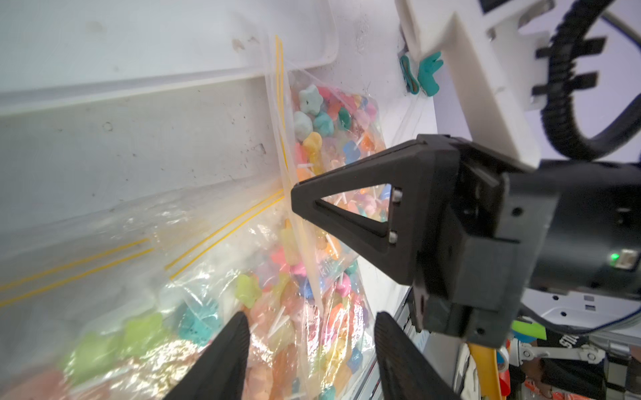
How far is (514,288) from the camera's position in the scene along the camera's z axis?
0.265 feet

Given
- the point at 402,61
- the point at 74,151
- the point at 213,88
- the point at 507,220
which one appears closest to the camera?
the point at 507,220

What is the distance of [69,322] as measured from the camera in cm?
9.6

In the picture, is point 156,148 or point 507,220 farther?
point 156,148

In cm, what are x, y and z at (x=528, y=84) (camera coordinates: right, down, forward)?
(9.0, -4.5, 9.4)

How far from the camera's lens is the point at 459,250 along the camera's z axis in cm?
8.2

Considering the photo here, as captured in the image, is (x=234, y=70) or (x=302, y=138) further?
(x=302, y=138)

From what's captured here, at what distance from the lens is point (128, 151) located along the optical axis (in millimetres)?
115

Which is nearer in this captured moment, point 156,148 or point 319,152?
point 156,148

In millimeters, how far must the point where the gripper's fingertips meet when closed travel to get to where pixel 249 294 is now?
78

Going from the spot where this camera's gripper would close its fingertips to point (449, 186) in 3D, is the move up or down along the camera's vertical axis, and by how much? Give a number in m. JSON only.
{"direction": "up", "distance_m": 0.055}

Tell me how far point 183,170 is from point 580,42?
0.190 meters

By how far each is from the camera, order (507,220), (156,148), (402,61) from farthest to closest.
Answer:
(402,61) > (156,148) > (507,220)

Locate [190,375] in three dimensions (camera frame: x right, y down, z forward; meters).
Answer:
(-0.035, 0.047, 0.063)

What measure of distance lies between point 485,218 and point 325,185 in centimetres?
7.4

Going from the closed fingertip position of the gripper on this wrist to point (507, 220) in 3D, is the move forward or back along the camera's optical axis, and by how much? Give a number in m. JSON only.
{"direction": "back", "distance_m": 0.021}

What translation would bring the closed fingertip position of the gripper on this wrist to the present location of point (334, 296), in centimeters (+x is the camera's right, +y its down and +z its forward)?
(1.8, 3.8, 11.8)

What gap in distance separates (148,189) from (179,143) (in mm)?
30

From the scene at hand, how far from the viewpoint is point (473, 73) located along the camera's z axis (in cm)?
9.0

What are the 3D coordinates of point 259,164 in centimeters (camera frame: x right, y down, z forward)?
(-4.3, -2.4, 17.4)

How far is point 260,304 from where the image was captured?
0.526 feet

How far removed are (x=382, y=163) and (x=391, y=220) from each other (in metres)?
0.027

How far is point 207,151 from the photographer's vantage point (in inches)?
5.70

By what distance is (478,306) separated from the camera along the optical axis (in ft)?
0.284

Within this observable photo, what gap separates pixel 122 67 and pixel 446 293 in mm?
182

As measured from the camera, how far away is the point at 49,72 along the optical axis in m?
0.095

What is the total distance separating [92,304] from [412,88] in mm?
488
